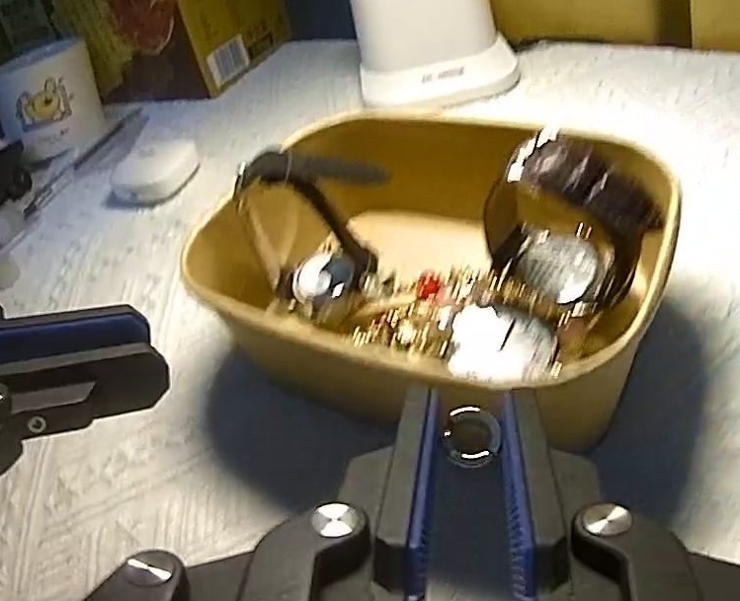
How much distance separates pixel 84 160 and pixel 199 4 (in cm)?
15.2

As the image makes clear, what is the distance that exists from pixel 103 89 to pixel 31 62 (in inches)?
4.03

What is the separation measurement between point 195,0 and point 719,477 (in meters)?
0.456

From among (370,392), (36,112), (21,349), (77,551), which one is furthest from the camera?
(36,112)

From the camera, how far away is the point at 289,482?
200mm

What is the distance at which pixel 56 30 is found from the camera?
48.8 cm

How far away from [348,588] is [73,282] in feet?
1.017

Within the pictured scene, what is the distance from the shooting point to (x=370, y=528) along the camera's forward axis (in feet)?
0.271

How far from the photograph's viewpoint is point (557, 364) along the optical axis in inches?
7.46

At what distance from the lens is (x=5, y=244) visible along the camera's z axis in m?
0.376

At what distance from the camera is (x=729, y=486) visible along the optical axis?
0.491 ft

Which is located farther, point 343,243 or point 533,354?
point 343,243

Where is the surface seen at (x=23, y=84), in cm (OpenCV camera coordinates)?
(-28.9, -16.3, 41.1)

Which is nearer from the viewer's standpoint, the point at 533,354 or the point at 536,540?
the point at 536,540

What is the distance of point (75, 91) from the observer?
44.3 cm

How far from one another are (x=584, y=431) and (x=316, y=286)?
0.408 ft

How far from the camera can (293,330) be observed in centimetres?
17.1

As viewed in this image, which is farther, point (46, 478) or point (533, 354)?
point (46, 478)

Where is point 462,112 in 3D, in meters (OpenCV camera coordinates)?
(0.054, -0.113, 0.348)

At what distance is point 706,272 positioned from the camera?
0.684 feet

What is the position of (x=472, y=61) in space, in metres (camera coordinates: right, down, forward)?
(0.065, -0.156, 0.370)

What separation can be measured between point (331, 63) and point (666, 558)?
0.450 m

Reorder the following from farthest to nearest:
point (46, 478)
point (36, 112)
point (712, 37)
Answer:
point (36, 112) → point (712, 37) → point (46, 478)
